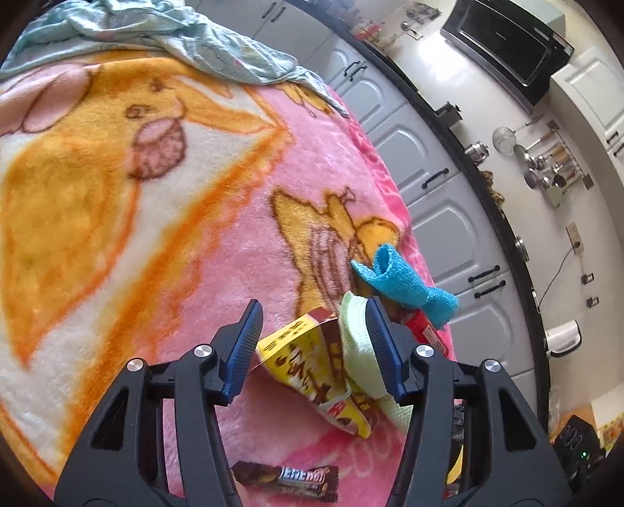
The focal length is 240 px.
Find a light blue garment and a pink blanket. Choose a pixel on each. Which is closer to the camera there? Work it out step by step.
Light blue garment: pixel (393, 277), depth ≈ 20.2 cm
Pink blanket: pixel (165, 194), depth ≈ 14.1 cm
Depths: 14.1 < 20.2
Closer to the camera: pink blanket
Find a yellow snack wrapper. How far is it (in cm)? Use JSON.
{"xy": [302, 354], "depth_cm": 11.7}
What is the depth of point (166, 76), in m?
0.18
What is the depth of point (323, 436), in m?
0.13
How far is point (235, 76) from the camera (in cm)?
25.6
